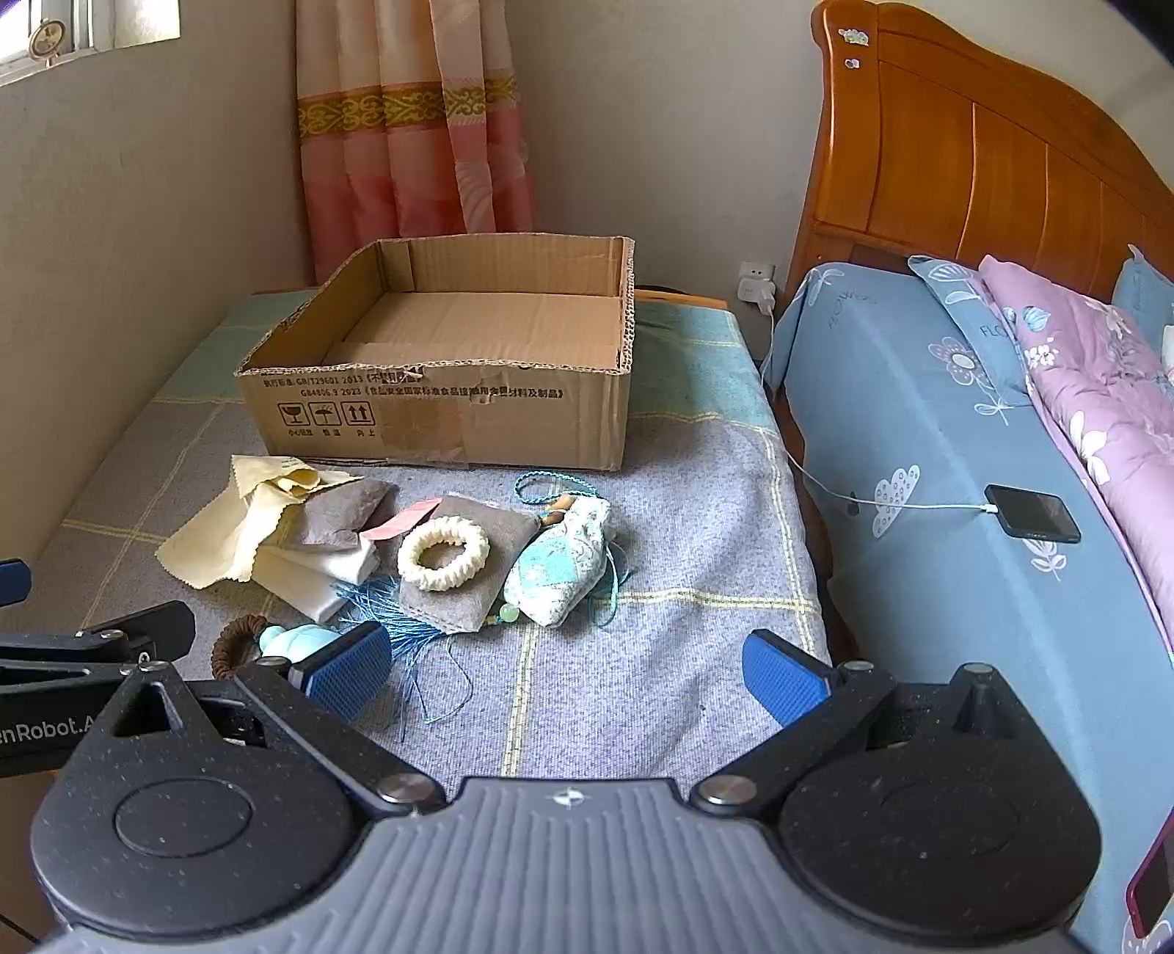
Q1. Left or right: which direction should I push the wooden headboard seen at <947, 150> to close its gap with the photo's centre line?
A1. left

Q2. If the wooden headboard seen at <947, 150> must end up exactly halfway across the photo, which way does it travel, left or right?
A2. left

